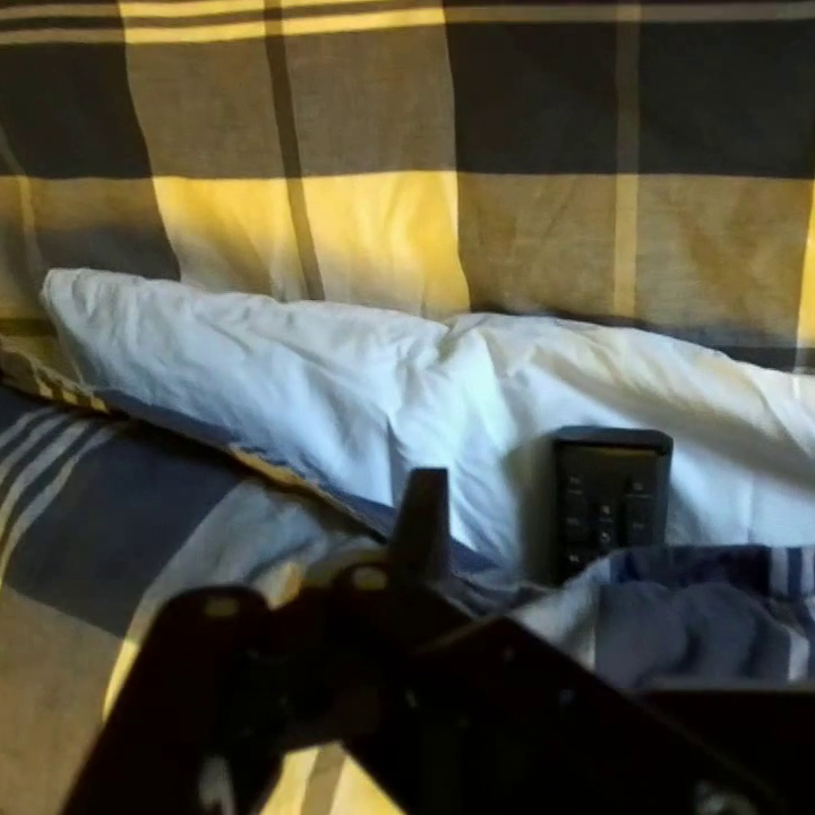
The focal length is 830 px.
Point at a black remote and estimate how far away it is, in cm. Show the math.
Position in the image: (612, 462)
Edges: (557, 505), (667, 505)
Apparent span = 667 - 557 = 110 px
Physical span: about 4.5 cm
Distance = focal length * physical span / apparent span = 830 * 4.5 / 110 = 34.0 cm
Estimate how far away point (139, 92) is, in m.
0.391
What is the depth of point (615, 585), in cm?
27.1
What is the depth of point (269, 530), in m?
0.285
